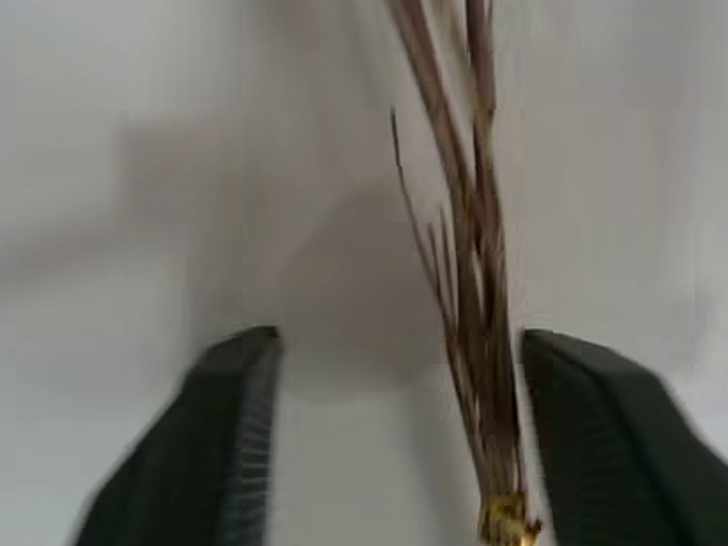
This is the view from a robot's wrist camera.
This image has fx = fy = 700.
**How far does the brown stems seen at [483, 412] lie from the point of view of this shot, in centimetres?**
11.4 cm

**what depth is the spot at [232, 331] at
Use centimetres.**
10.9 cm

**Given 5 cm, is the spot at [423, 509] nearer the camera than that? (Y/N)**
N

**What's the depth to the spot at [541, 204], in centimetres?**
10.8 cm

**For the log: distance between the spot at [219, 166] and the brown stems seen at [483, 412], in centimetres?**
5.7 cm

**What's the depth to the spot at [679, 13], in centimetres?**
10.6 cm

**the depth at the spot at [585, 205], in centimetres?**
10.8 cm

